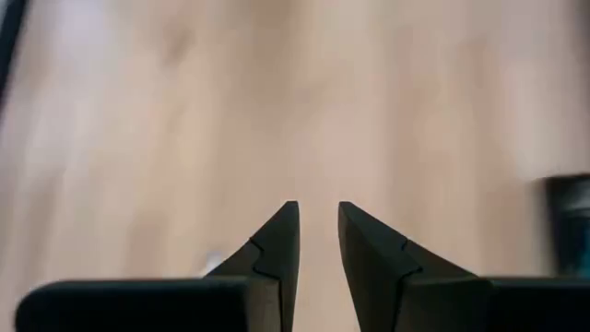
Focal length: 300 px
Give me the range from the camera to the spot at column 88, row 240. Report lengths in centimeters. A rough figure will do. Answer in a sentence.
Seen from the camera, the spot at column 88, row 240 lies at a depth of 33 centimetres.
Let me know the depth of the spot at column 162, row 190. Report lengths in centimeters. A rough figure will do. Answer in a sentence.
Judging by eye, the spot at column 162, row 190 is 34 centimetres from the camera.
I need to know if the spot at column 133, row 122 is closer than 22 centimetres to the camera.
no
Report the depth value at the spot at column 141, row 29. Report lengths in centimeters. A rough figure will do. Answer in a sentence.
The distance from the camera to the spot at column 141, row 29 is 39 centimetres.
